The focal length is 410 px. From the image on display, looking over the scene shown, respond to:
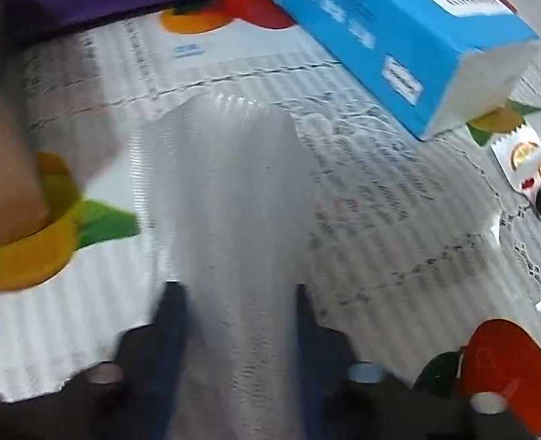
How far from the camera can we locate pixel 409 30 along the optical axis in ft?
0.50

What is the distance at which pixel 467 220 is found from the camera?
16.1 cm

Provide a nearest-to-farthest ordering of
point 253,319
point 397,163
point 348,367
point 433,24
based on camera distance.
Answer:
point 348,367 → point 253,319 → point 433,24 → point 397,163

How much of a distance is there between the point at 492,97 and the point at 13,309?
0.775ft

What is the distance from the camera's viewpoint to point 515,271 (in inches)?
5.96

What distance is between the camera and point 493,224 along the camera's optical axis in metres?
0.16

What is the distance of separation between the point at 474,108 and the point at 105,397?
0.20 metres

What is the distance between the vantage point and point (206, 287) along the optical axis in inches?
4.78

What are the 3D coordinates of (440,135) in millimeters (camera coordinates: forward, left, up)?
(187, -84, 40)

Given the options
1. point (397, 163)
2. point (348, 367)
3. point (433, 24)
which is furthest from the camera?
point (397, 163)

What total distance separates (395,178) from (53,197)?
13.8 cm

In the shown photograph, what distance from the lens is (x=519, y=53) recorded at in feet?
0.54

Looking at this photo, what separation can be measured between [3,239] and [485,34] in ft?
0.69

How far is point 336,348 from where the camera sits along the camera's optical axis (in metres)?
0.09

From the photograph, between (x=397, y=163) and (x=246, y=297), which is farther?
(x=397, y=163)

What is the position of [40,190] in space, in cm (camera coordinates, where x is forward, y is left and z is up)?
(12.1, 7.6, 0.9)

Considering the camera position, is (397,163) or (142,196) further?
(397,163)

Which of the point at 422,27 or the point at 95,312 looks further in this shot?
the point at 422,27

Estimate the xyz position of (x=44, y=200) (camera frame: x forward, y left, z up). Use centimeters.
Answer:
(12.5, 7.7, 0.6)

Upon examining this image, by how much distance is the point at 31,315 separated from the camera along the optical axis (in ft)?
0.38

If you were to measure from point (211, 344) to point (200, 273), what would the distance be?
0.072 ft

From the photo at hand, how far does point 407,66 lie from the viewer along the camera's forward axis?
164mm

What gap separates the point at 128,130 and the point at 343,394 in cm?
13.6
